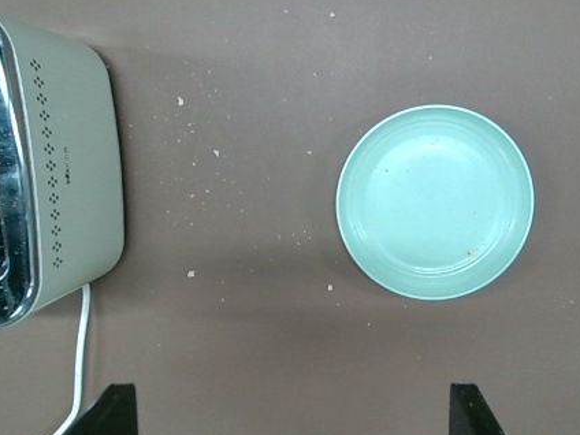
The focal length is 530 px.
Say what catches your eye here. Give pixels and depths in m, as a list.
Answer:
- mint-green plate (437, 200): 0.538 m
- beige toaster (56, 182): 0.441 m

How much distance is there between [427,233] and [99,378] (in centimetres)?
39.9

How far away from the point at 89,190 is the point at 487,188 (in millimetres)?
386

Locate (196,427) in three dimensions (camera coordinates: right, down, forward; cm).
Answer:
(-10.4, 23.6, 61.4)

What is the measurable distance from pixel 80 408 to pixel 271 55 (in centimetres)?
44.7

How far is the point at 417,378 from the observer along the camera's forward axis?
0.58 metres

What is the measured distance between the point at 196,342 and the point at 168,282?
0.07 meters

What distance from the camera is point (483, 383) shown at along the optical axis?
1.865 feet

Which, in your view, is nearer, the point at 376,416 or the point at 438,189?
the point at 438,189

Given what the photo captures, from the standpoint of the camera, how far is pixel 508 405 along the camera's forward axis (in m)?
0.57

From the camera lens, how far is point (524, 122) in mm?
522

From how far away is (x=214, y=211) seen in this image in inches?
22.56

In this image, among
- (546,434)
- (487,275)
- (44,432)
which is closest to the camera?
(487,275)

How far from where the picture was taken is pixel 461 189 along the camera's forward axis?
1.749 ft

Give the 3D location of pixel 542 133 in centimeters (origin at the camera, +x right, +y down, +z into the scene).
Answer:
(25.9, -8.6, 52.2)

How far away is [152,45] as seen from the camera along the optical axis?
1.815 ft

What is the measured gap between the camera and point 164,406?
614mm

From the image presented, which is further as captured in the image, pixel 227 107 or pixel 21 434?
pixel 21 434
